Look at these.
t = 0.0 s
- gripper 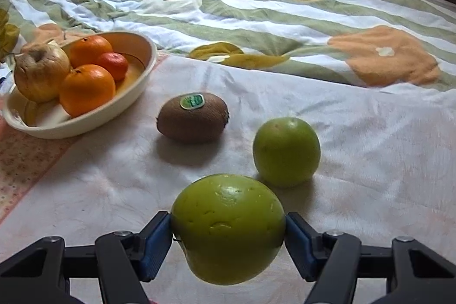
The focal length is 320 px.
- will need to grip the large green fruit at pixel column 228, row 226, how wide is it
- 4.5 cm
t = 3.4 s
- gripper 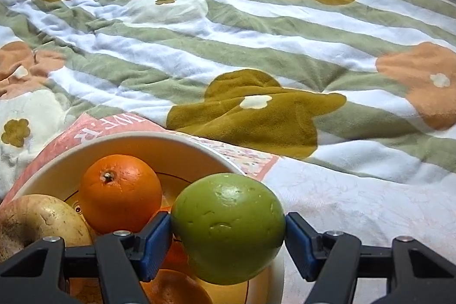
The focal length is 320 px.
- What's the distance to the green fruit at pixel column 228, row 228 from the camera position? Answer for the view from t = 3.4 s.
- 11.8 cm
